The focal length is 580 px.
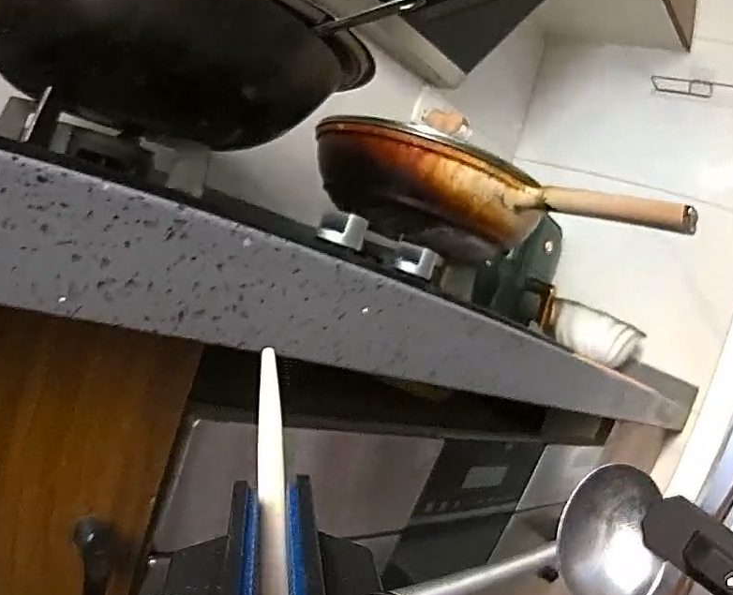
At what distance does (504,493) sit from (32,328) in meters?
0.43

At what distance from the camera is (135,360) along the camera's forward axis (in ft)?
0.68

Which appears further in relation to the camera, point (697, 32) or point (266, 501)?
point (697, 32)

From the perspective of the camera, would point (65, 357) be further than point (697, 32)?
No

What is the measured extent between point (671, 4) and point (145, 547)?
1.26 m

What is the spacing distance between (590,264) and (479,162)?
0.67 metres

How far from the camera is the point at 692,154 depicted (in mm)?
1053

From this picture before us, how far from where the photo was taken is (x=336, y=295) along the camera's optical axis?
0.23 meters

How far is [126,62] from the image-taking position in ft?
1.16

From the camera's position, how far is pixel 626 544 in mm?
166

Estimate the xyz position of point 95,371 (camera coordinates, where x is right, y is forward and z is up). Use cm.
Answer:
(-10.1, 19.7, -2.7)

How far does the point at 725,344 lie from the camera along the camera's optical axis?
0.95 metres

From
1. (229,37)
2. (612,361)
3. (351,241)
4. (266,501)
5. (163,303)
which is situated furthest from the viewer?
(612,361)

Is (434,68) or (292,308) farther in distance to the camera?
(434,68)

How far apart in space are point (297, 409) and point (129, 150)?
298mm

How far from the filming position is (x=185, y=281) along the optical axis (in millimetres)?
183

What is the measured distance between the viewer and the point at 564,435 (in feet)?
1.99

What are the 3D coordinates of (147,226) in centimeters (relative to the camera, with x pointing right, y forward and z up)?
(-6.7, 16.9, 2.3)

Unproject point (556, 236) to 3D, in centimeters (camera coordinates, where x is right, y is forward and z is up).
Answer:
(39.6, 115.3, 13.1)

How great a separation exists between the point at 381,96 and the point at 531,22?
569 mm

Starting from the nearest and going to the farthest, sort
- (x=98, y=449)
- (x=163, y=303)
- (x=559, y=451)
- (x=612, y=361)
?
(x=163, y=303) → (x=98, y=449) → (x=559, y=451) → (x=612, y=361)

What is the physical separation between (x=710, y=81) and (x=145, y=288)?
1.29m

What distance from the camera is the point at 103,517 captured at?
214mm
